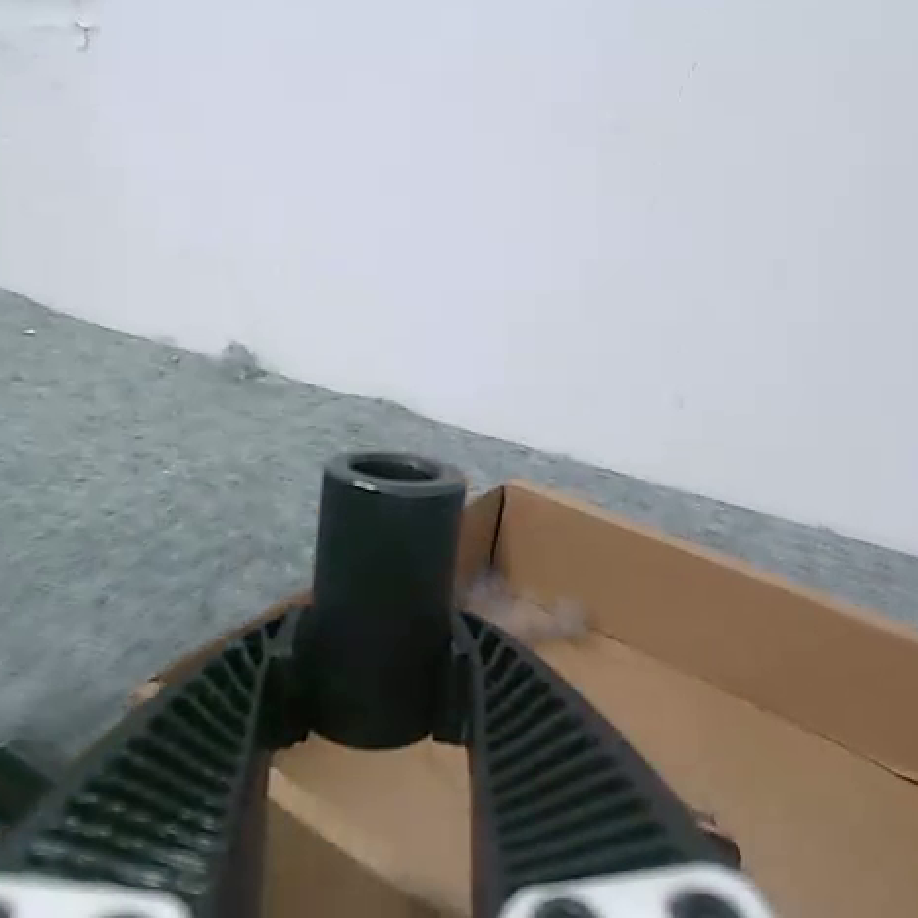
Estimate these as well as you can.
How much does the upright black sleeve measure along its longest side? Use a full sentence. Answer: The estimated length of the upright black sleeve is 3.9 centimeters.
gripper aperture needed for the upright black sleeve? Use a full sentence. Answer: The width across the upright black sleeve works out to 1.8 centimeters.
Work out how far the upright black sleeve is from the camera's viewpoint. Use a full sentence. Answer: Looking through the camera, the upright black sleeve is about 10.7 centimeters away.
